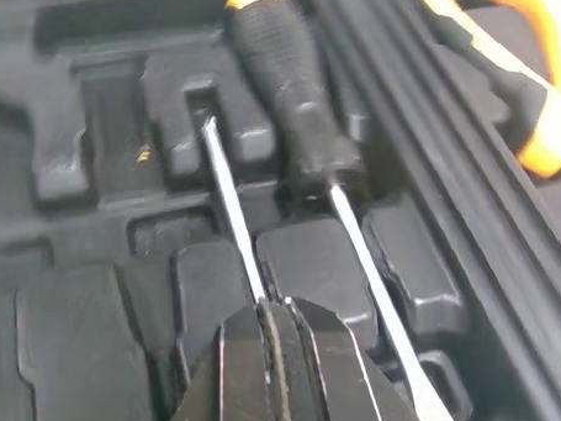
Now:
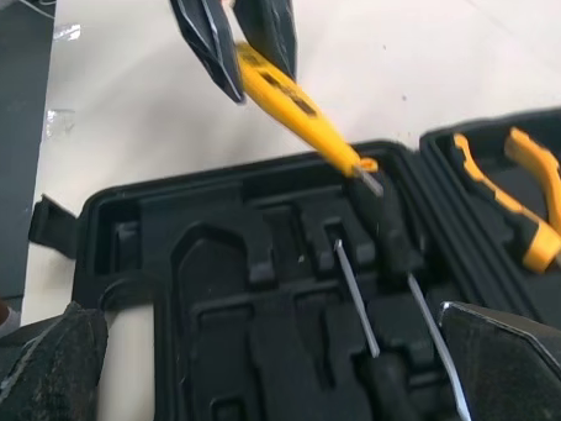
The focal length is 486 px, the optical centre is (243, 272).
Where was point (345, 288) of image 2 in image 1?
[220, 208]
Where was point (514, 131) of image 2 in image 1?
out of view
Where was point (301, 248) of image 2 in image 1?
[145, 134]
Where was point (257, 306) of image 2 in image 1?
[54, 246]
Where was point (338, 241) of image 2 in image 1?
[208, 120]
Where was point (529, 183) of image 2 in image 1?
[521, 30]
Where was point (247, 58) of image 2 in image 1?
out of view
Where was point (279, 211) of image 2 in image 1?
[110, 70]
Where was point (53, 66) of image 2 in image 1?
out of view
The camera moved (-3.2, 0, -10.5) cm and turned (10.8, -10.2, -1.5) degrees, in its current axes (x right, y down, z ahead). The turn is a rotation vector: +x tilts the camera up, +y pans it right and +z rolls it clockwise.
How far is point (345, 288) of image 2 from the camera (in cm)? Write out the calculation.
In image 1: (220, 208)
Lens distortion: small
Corrected for the turn = (220, 208) rotated by (-10.8, 10.2, 1.5) degrees = (307, 301)
Parallax in x = 307 - 345 = -38 px
Pixels from centre = 307 - 243 = 64 px
Depth = (focal length × move right - pixels from centre × move ahead) / parallax = (486 × (-3.2) - 64 × (-10.5)) / (-38) = (-1555.2 - (-672)) / (-38) = -883.2 / (-38) = 23.2 cm
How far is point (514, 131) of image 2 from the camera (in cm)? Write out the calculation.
In image 1: out of view, so can't triangulate
Depth by eye ≈ 27.1 cm
